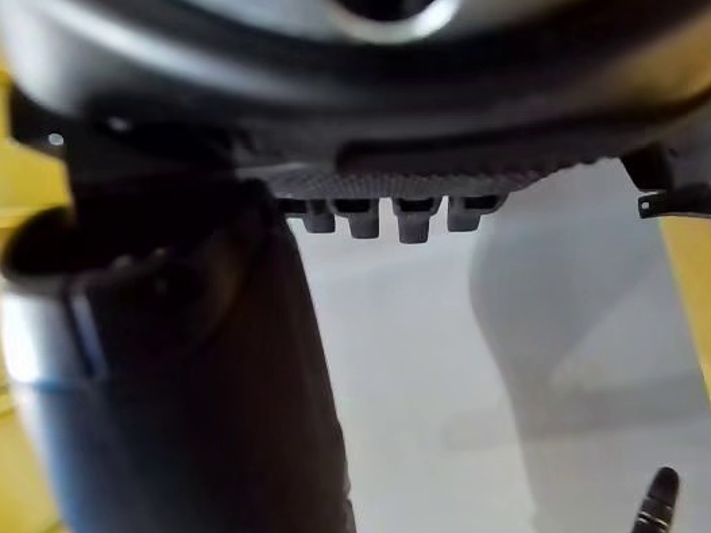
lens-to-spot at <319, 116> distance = 4.6 centimeters
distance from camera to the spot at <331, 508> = 6.7 centimeters
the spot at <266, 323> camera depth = 5.6 centimeters
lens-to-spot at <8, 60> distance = 4.6 centimeters
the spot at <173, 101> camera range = 4.5 centimeters
